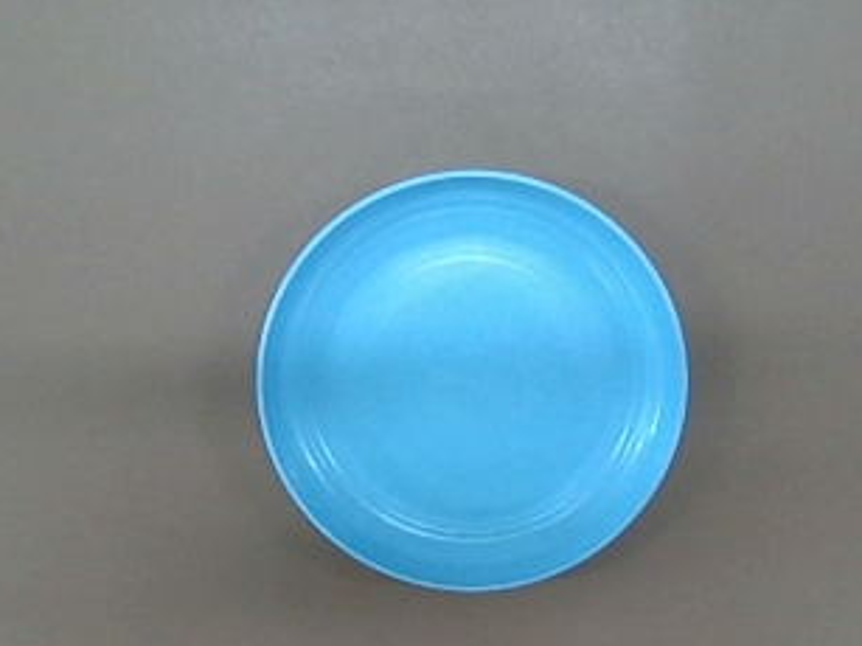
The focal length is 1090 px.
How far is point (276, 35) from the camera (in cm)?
48.3
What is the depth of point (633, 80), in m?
0.49
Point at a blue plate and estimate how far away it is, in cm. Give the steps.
Location: (470, 383)
Edges: (256, 381), (689, 381)
Size in the image = 689 - 256 = 433 px
Actual size: about 19.8 cm
Depth = focal length * actual size / size in the image = 1090 * 19.8 / 433 = 49.8 cm
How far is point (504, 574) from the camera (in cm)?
52.5
